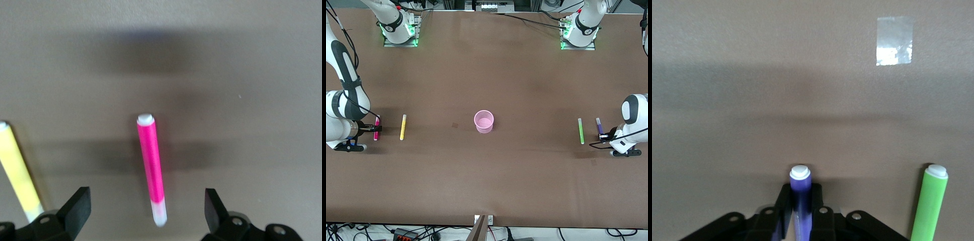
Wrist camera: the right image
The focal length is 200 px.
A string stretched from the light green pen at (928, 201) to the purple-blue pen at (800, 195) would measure 10.0 cm.
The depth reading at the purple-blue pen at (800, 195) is 14.4 cm.
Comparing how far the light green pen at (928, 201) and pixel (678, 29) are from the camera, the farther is the light green pen at (928, 201).
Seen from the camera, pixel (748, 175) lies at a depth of 15.2 cm.
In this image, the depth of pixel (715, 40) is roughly 12.6 cm.
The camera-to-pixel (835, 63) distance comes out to 13.2 cm.
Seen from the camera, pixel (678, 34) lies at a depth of 12.5 cm.
